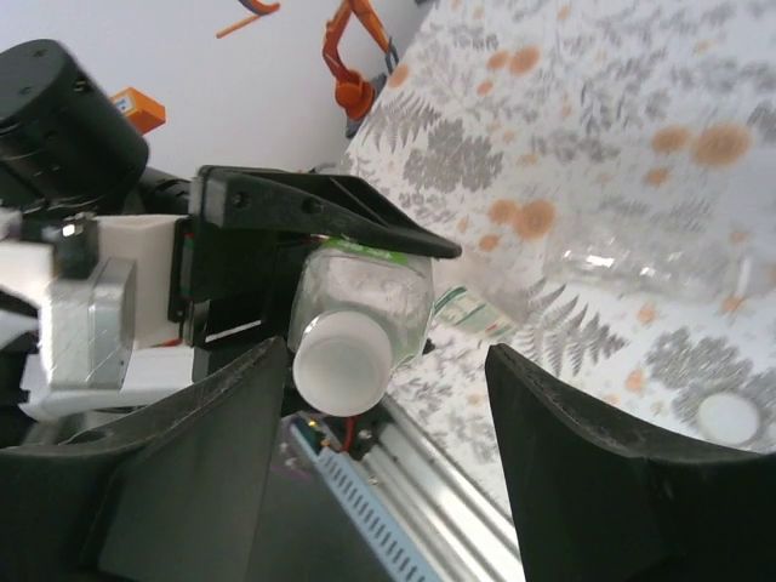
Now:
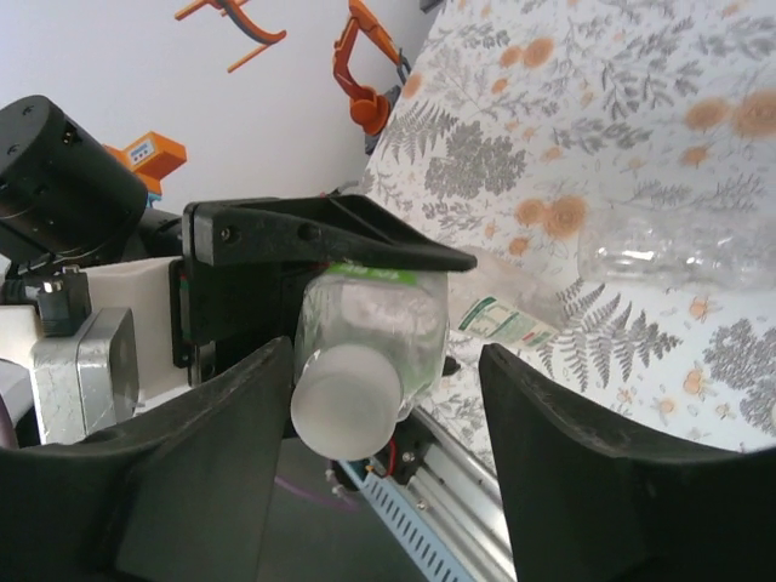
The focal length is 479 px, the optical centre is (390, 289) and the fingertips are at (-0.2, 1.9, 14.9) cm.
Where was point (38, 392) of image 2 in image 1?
[50, 328]
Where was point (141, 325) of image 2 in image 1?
[143, 278]
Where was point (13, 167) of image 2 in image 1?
[26, 109]
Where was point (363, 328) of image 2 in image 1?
[360, 299]
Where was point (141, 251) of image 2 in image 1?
[139, 207]
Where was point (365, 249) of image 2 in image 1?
[362, 227]
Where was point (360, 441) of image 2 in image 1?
[355, 400]
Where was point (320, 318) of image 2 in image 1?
[321, 287]
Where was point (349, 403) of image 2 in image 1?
[348, 364]
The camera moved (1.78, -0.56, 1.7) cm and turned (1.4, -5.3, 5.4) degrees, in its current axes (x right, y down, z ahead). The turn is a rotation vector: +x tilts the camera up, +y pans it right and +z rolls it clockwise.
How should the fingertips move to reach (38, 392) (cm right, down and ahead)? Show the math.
Same point in image 1: (50, 328)
Lens distortion: small
Corrected for the turn = (50, 328) rotated by (-1.4, 5.3, -5.4) degrees = (117, 365)
Parallax in x = 117 - 38 = 79 px
Pixels from centre = 117 - 390 = -273 px
Depth = (focal length * move right - pixels from centre * move ahead) / parallax = (479 * 1.78 - (-273) * 1.7) / 79 = (852.62 - (-464.1)) / 79 = 1316.72 / 79 = 16.7 cm
Right of the camera ~ -12.5 cm
Down from the camera ~ 3.6 cm
Offset = (right, down, depth) - fingertips = (-12.5, 3.6, 16.7) - (-0.2, 1.9, 14.9) = (-12.3, 1.7, 1.8) cm
Would closing now pinch that exact spot? no
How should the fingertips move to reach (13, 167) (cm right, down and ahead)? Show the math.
Same point in image 1: (26, 109)
Lens distortion: small
Corrected for the turn = (26, 109) rotated by (-1.4, 5.3, -5.4) degrees = (81, 164)
Parallax in x = 81 - 13 = 68 px
Pixels from centre = 81 - 390 = -309 px
Depth = (focal length * move right - pixels from centre * move ahead) / parallax = (479 * 1.78 - (-309) * 1.7) / 68 = (852.62 - (-525.3)) / 68 = 1377.92 / 68 = 20.3 cm
Right of the camera ~ -16.2 cm
Down from the camera ~ -5.2 cm
Offset = (right, down, depth) - fingertips = (-16.2, -5.2, 20.3) - (-0.2, 1.9, 14.9) = (-16.0, -7.1, 5.4) cm
Would closing now pinch that exact spot? no
